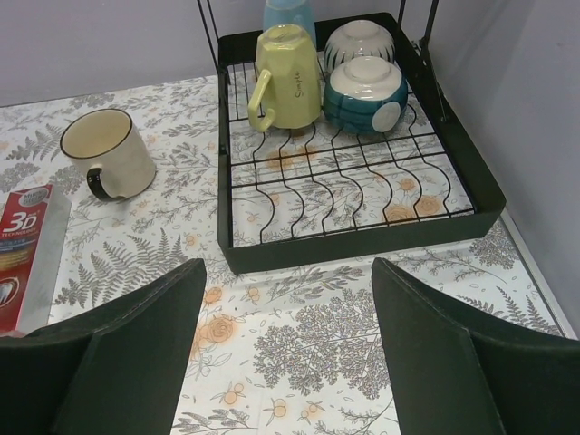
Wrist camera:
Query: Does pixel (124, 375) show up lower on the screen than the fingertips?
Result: Yes.
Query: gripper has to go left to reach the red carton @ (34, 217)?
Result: Yes.
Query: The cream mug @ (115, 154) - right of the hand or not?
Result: No.
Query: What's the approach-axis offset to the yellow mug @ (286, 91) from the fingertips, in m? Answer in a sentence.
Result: Projected onto the approach axis, the distance from the fingertips to the yellow mug @ (286, 91) comes to 0.331 m.
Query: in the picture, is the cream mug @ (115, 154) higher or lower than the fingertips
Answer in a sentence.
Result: The cream mug @ (115, 154) is higher in the picture.
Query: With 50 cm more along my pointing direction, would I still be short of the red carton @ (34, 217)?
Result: No.
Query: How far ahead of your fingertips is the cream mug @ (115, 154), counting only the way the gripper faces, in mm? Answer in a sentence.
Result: To be level with the cream mug @ (115, 154), the gripper must still advance 247 mm.
